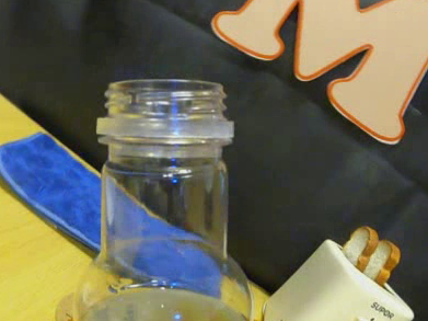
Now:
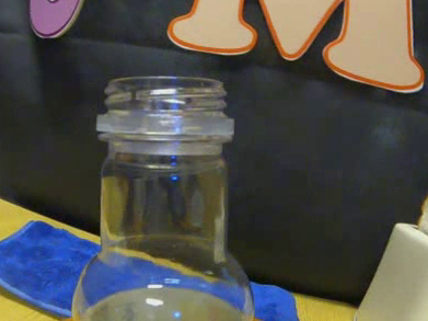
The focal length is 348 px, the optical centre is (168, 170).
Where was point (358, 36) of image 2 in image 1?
[365, 82]
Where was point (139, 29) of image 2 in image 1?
[190, 6]
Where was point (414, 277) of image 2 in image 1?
[320, 283]
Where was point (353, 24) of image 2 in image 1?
[365, 71]
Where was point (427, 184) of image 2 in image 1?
[363, 219]
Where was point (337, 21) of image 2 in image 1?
[354, 63]
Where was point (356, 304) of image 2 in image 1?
[271, 292]
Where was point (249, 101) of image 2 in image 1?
[251, 98]
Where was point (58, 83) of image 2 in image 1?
[101, 20]
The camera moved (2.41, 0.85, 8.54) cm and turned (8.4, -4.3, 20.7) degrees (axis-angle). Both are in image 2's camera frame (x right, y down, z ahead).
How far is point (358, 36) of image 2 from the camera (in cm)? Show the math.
In image 1: (365, 82)
Lens distortion: too large to triangulate
Depth by eye ≈ 38.8 cm
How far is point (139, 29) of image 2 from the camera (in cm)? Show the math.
In image 1: (190, 6)
Lens distortion: too large to triangulate
Depth by eye ≈ 49.3 cm
